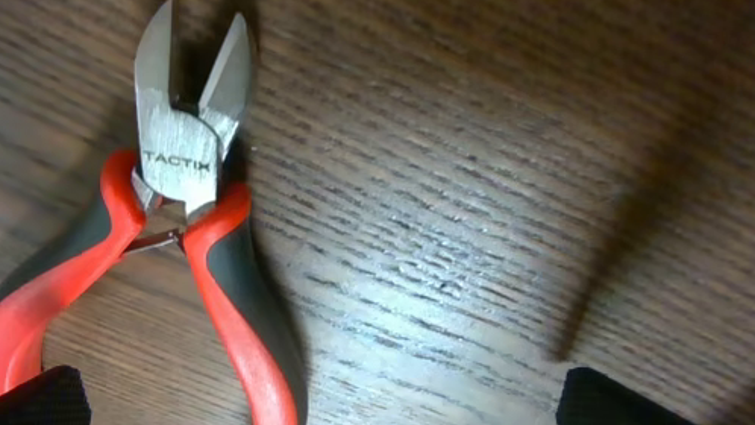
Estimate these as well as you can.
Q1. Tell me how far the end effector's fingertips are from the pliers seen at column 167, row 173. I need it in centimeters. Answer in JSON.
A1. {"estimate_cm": 5.0}

